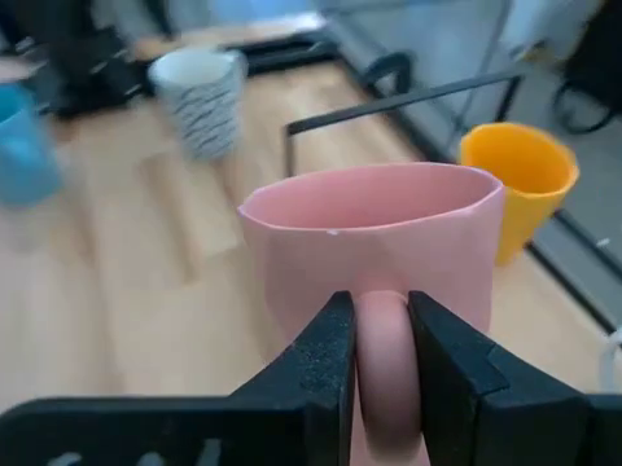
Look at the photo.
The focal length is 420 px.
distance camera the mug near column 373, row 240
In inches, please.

Maybe 4.2 inches.

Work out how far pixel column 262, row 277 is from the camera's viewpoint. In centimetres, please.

13.5 centimetres, roughly.

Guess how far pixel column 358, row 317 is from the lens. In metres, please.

The camera is 0.099 metres from pixel column 358, row 317.

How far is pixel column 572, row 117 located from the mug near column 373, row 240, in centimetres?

Just about 246.5 centimetres.

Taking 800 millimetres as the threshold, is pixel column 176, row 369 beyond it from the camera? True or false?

False

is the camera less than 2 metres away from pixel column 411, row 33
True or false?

False

